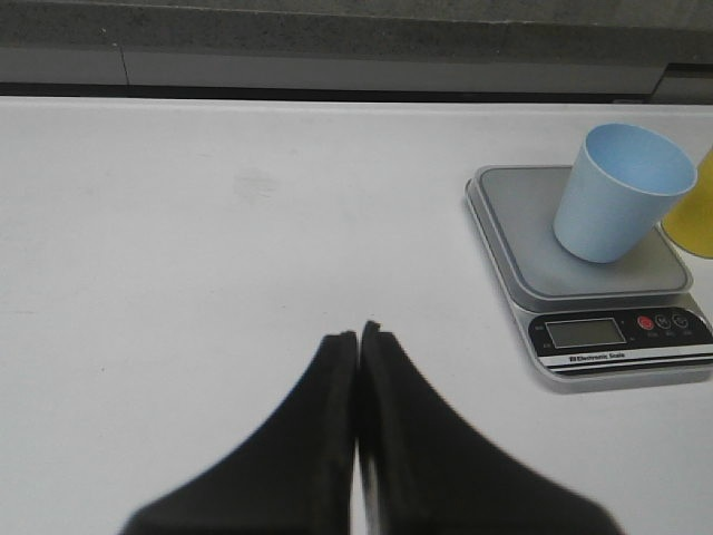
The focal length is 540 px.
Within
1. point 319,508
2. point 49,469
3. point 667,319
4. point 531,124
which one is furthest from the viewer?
point 531,124

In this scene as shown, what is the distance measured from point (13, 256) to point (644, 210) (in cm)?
44.4

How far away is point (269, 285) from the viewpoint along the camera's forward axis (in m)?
0.41

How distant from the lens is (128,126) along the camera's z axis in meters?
0.52

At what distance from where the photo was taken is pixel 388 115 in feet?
1.92

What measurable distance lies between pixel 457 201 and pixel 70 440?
0.35m

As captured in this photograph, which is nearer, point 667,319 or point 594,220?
point 594,220

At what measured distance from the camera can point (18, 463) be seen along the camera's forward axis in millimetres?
311

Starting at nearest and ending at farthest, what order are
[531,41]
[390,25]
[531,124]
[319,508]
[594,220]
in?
1. [319,508]
2. [594,220]
3. [390,25]
4. [531,41]
5. [531,124]

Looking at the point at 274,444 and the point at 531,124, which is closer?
the point at 274,444

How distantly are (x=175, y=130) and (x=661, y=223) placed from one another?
46.3cm

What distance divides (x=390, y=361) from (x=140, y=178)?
427 millimetres

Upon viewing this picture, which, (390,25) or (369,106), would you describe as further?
(369,106)

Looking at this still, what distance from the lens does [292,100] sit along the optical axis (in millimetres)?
583

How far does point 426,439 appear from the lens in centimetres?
7.6

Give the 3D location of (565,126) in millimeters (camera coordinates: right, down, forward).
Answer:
(229, -128, 606)

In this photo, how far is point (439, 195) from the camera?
50.6 centimetres

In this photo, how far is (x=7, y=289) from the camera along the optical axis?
1.270ft

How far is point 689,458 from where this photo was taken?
35.6 cm

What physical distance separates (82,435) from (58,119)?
32.2cm

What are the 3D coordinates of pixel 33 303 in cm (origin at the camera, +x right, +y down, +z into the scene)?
(-22.4, 4.2, 38.2)

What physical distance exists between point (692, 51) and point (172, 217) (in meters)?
0.57

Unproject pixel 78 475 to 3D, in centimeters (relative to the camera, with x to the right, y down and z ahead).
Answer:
(-15.7, 13.1, 31.0)
